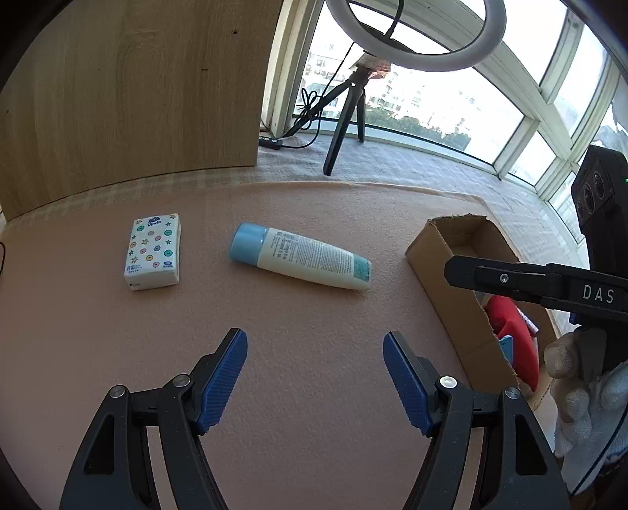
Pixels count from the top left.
Q: If a robot told to pick up whichever of the bottle at 275,250 or the white tissue pack at 151,266 is on the left grabbed the wrong one, which did it grab?
A: the bottle
Q: If a laser pointer's dot moved from the white tissue pack at 151,266 to the bottle at 275,250 on a screen displaying this picture, would it travel left or right?
A: right
Q: If you read the photo like a line of English text, does the cardboard box at 471,236 come after or before the middle?
A: after
